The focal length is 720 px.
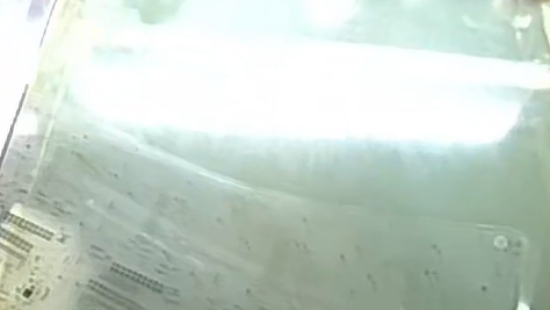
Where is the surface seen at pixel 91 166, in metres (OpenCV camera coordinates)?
(-0.142, 0.010, 0.549)

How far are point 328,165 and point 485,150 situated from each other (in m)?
0.125

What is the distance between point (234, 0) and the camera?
0.689 m

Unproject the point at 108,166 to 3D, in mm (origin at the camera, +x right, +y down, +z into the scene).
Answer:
(-128, 9, 552)

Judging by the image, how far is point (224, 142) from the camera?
59.4cm

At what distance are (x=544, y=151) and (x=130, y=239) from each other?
1.077 feet

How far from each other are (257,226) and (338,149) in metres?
0.104

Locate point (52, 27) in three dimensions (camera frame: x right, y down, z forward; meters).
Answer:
(-0.200, -0.116, 0.630)

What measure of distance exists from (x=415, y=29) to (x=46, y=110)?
0.335 metres

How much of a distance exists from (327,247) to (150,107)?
192 mm

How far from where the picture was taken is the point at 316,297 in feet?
1.686

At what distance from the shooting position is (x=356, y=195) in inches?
22.08

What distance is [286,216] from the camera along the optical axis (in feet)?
1.785

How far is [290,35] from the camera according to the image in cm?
67.0

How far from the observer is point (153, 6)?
670mm

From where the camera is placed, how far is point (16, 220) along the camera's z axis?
52.1 centimetres

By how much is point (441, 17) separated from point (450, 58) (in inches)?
1.99

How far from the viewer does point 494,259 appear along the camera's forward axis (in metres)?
0.475
